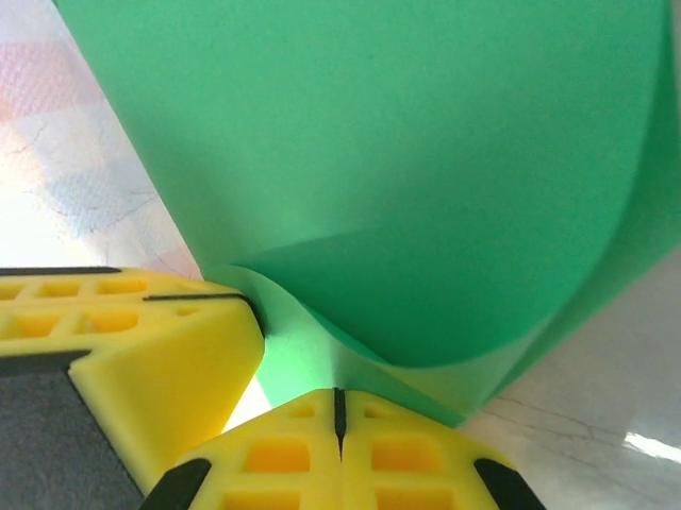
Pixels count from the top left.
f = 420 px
The point at (93, 386): less than 6 in from camera? Answer in JSON.
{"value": true}
How far into the scene is the point at (451, 253), counting from the camera? Use inches. Answer in JSON.
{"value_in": 2.3}
distance the point at (93, 386) and the point at (451, 253)
Use inches. Answer in JSON.
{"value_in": 2.3}
How much distance lies between the point at (52, 303) and the point at (105, 136), point to point? Use inches. Answer in JSON.
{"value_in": 1.7}
Now determine: the point at (254, 188) or the point at (105, 136), which is farther from the camera? Answer in JSON.
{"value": "point at (105, 136)"}
depth check: the point at (52, 303) vs the point at (69, 370), which is farther
Answer in JSON.
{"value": "point at (52, 303)"}
Range to the point at (19, 201)? Use inches. Answer in JSON.
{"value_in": 6.6}
